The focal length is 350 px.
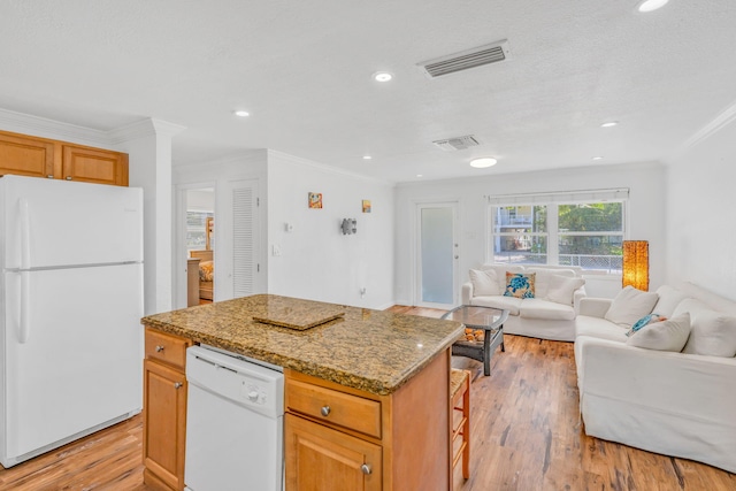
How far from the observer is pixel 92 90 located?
226 centimetres

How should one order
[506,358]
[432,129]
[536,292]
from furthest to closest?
[536,292], [506,358], [432,129]

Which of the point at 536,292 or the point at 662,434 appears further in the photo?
the point at 536,292

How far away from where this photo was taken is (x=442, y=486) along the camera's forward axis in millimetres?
1497

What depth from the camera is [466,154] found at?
13.4ft

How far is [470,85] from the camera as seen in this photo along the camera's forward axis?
2191 millimetres

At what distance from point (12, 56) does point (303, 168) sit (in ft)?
9.00

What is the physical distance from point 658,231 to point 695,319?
2.92m

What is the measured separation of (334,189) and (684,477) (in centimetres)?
428

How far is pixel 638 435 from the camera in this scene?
2.27 m

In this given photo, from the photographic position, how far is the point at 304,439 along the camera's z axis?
1.27 m

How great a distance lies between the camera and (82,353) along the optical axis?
240 centimetres

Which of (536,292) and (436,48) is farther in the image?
(536,292)

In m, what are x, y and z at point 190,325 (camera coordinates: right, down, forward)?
(-0.86, 0.39, 1.71)

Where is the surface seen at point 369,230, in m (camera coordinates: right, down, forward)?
(0.03, -0.25, 5.82)

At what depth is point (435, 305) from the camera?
20.8 feet

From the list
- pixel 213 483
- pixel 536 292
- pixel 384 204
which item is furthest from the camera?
pixel 384 204

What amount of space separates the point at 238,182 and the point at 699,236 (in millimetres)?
4828

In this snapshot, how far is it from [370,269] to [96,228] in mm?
3967

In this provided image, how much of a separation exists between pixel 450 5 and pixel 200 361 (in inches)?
71.7

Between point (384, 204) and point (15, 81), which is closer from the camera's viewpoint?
point (15, 81)

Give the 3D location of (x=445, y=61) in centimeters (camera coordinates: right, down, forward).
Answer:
(41, -97, 187)

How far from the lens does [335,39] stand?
5.49 ft
